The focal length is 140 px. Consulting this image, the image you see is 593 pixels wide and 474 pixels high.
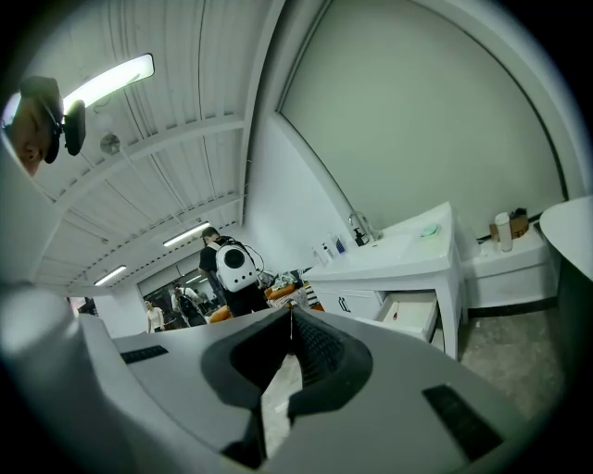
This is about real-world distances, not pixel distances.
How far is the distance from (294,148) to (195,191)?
2055 millimetres

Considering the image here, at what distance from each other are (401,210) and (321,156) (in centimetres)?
87.1

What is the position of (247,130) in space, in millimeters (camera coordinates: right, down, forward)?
(-622, -1420, 1524)

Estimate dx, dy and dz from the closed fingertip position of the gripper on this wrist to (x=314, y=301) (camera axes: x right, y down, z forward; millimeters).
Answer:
(210, 602, 1277)

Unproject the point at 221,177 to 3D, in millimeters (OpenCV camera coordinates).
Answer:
(-1355, -1140, 2302)

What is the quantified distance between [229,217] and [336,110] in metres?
3.847

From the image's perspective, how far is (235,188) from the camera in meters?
2.865

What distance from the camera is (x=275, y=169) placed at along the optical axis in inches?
65.17

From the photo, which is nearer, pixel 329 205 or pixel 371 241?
pixel 371 241

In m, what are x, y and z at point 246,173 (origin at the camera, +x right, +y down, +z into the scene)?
(-0.928, -1.257, 2.477)

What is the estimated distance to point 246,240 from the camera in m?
4.379

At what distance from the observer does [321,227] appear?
144.1 centimetres

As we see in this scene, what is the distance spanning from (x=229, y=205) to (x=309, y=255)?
8.578 feet

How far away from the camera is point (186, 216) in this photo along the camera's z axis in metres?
2.507

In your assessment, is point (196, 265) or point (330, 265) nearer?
point (330, 265)

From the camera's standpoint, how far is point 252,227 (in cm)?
376.3

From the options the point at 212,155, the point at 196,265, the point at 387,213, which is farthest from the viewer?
the point at 196,265

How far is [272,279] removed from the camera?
325.2 centimetres

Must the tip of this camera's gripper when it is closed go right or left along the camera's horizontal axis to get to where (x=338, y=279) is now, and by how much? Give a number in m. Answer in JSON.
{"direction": "right", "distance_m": 0.245}

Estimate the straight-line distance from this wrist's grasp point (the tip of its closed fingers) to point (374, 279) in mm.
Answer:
596

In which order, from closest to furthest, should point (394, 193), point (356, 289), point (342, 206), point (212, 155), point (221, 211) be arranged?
point (356, 289) → point (394, 193) → point (342, 206) → point (212, 155) → point (221, 211)

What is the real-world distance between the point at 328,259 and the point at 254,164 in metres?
1.909

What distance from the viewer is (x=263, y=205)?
2.484m

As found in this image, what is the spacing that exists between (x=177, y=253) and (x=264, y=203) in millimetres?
3585

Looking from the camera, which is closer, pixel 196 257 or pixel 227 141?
pixel 227 141

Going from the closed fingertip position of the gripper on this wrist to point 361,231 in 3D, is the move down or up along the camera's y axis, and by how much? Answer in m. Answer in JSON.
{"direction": "up", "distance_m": 0.104}

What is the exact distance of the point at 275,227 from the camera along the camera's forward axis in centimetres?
246.5
